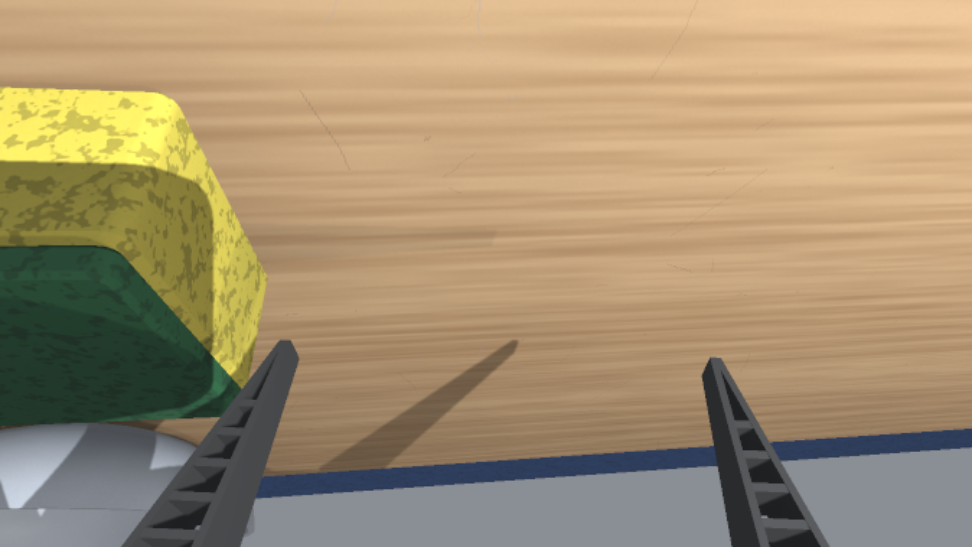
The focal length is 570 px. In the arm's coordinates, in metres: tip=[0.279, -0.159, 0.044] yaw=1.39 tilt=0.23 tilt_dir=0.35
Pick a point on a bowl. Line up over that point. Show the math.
Bowl: at (82, 482)
Going straight down, the gripper lands at: (491, 225)
Error right in the image: about -0.160 m
Error up in the image: about -0.108 m
Image right, in the arm's axes = (cos(yaw), sin(yaw)) = (cos(1.39), sin(1.39)) = (0.180, 0.984)
Image up, in the arm's axes = (-sin(yaw), cos(yaw)) = (-0.984, 0.180)
Move = error right * image right + error up * image up = -0.160 * (0.180, 0.984) + (-0.108) * (-0.984, 0.180) = (0.077, -0.177) m
New position = tip + move = (0.279, -0.159) + (0.077, -0.177) = (0.356, -0.336) m
Distance to move = sqrt(0.077^2 + (-0.177)^2) = 0.193 m
Lined up already (within 0.02 m)? 0.193 >= 0.02, so no
